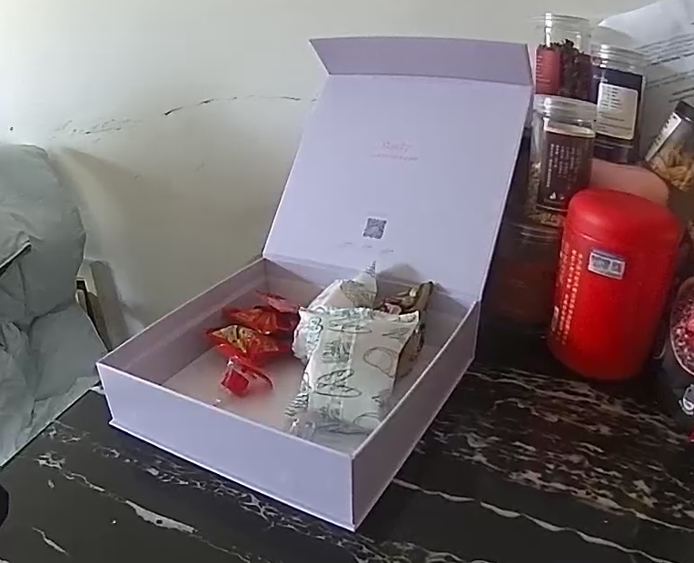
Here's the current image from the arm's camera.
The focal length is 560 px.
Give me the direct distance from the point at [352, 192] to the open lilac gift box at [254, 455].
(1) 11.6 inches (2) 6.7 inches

(1)

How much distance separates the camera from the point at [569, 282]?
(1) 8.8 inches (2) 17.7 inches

(2)

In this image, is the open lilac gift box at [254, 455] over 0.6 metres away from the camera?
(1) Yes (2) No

(2)

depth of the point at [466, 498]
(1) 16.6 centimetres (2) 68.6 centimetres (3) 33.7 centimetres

(3)

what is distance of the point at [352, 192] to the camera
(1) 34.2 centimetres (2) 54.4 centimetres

(2)

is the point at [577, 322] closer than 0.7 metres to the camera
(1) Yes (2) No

(1)

